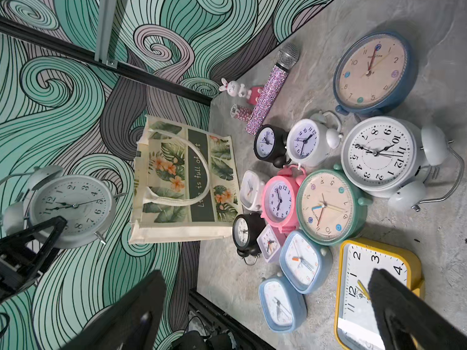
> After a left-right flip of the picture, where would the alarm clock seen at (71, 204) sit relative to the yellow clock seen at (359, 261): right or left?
Right
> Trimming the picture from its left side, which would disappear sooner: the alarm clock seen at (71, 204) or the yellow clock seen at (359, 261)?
The alarm clock
